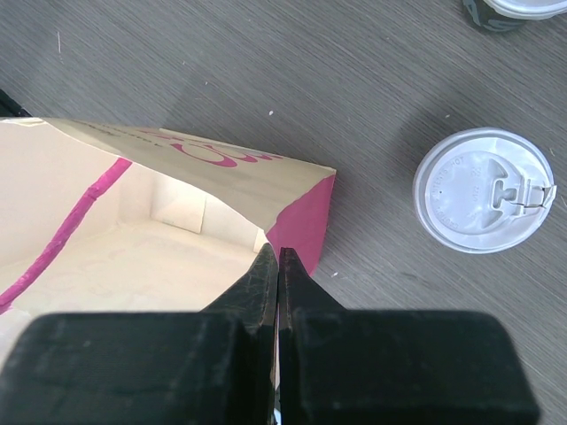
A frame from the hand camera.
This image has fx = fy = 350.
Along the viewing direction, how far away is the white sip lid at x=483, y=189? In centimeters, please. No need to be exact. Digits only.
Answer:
24
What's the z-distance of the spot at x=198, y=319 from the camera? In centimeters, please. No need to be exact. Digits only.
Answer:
3
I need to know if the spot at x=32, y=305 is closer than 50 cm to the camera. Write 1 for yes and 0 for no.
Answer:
1
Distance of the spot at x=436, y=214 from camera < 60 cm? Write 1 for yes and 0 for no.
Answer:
1
